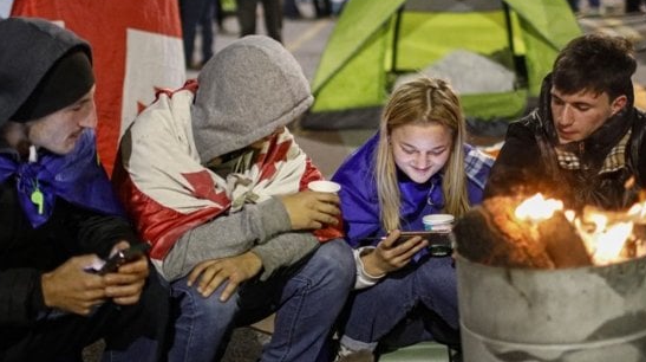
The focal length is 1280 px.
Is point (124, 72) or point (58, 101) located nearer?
point (58, 101)

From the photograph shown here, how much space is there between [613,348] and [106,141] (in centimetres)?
356

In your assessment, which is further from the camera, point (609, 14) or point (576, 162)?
point (609, 14)

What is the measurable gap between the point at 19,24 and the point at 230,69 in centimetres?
78

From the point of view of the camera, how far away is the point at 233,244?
155 inches

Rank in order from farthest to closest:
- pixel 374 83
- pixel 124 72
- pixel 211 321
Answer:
1. pixel 374 83
2. pixel 124 72
3. pixel 211 321

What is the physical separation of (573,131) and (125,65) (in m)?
2.80

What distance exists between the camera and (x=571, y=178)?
13.5 ft

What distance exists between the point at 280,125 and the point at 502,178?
736 millimetres

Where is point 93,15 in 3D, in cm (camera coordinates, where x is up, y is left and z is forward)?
(79, 111, 614)

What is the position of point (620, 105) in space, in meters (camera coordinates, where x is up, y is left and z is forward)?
(0.24, -0.94, 4.03)

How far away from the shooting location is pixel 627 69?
404 cm

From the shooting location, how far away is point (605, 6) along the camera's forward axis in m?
21.9

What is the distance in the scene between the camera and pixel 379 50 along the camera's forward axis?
9.57m

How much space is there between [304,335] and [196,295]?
17.3 inches

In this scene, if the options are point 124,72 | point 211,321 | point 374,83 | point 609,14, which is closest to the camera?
point 211,321

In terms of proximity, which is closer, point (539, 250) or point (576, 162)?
point (539, 250)

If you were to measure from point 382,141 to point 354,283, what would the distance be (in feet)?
1.60

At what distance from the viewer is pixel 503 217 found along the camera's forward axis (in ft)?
11.0

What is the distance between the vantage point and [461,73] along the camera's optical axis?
968cm

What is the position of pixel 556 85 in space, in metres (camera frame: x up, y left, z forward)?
(0.30, -0.74, 4.03)

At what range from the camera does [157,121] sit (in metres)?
4.02

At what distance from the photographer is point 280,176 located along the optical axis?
13.8ft
